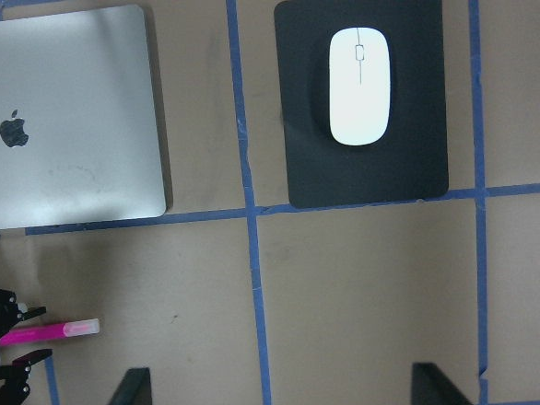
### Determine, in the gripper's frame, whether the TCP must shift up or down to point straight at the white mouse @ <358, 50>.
Up.

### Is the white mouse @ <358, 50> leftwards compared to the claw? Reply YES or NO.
NO

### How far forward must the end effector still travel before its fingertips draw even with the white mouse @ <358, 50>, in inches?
10.8 in.

